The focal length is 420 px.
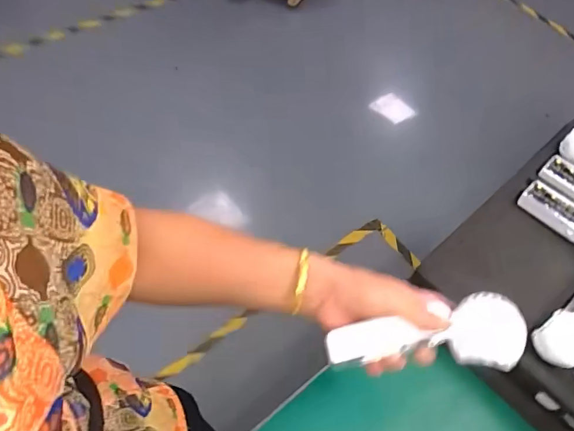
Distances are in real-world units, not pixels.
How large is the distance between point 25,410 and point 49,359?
0.025 m

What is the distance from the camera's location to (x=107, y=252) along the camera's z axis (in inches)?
11.59

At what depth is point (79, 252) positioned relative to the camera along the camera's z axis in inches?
10.01

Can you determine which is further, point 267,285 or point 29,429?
point 267,285

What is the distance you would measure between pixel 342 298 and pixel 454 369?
28.8cm

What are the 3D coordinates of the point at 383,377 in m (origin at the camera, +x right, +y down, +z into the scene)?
(0.132, 0.219, 0.557)

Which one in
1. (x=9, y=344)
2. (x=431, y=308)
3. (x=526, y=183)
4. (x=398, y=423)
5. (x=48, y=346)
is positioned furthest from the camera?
(x=526, y=183)

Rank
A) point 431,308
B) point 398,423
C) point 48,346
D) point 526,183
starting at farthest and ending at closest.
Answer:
point 526,183
point 398,423
point 431,308
point 48,346

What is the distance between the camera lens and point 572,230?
579 mm

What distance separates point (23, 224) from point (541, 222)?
651 millimetres

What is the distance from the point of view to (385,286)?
368 millimetres

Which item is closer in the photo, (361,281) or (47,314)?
(47,314)

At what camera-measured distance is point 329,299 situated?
374mm

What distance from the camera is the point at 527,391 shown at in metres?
0.536

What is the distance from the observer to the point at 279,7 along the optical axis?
263.3cm

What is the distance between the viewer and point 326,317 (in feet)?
1.225

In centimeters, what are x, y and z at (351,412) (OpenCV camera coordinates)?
(8.8, 26.3, 55.4)

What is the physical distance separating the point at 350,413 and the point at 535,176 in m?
0.467

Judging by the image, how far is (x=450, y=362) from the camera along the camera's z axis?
0.554 m

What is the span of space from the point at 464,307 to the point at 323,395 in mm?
279

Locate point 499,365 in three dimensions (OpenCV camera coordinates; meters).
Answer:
(0.176, 0.124, 0.332)

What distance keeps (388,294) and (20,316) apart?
0.885 ft

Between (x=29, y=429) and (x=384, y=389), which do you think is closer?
(x=29, y=429)
